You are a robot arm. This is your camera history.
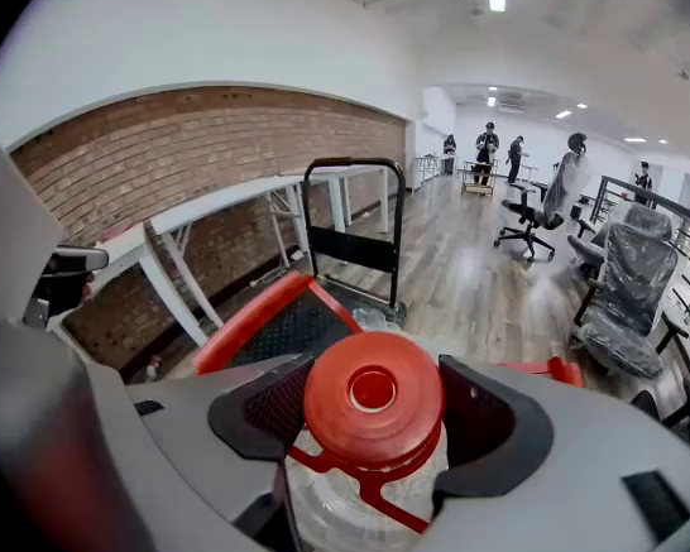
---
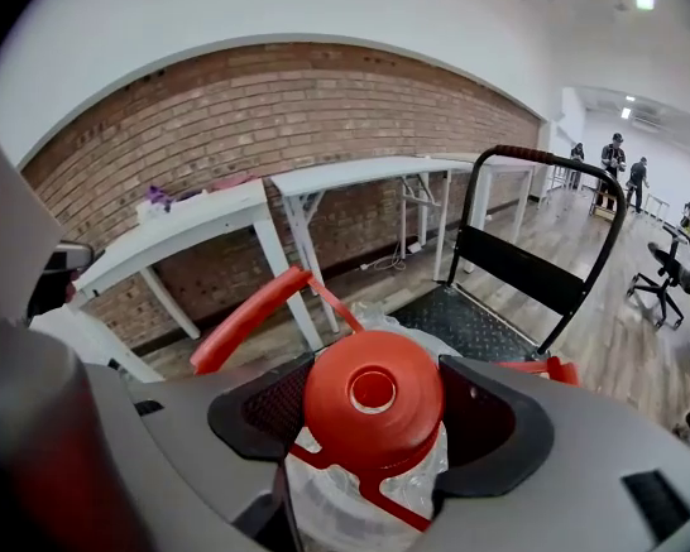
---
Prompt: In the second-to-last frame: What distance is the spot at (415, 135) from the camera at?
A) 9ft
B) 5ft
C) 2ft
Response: A

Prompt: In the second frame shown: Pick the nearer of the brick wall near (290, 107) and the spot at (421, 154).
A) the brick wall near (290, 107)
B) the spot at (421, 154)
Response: A

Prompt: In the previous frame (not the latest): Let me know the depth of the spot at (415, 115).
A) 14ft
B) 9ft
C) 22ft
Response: B

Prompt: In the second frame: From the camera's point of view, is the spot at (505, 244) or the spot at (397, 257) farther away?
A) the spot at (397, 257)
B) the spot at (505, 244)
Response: A

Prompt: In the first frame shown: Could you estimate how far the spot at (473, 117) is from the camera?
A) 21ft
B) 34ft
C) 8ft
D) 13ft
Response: D

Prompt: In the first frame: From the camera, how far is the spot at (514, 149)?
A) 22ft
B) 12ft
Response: B

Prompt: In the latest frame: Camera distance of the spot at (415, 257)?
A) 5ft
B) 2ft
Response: A

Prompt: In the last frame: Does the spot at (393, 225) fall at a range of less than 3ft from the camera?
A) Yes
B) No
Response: B

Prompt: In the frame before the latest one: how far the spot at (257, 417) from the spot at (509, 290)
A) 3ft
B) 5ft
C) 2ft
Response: B

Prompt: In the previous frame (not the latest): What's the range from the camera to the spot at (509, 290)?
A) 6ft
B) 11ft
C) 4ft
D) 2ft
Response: C

